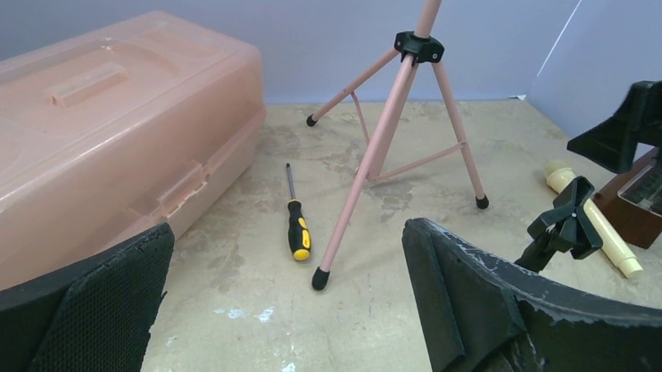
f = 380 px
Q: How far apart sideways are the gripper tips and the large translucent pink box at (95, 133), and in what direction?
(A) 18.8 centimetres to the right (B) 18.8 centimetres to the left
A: B
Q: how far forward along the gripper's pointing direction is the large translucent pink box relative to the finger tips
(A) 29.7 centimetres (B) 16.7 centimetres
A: B
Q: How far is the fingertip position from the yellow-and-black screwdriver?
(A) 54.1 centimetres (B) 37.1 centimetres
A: B
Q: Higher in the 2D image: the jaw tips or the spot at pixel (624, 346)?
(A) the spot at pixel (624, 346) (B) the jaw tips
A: B
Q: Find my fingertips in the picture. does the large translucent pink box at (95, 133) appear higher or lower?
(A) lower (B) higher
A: B
